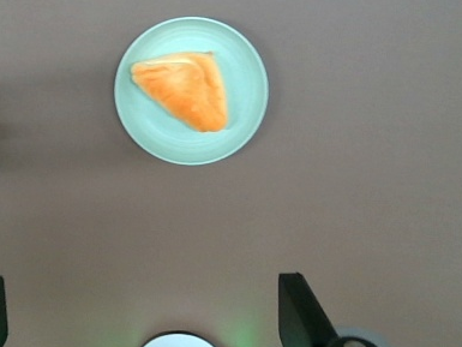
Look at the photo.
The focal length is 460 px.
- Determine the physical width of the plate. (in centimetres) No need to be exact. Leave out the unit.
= 20
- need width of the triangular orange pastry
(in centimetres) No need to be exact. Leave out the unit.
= 10
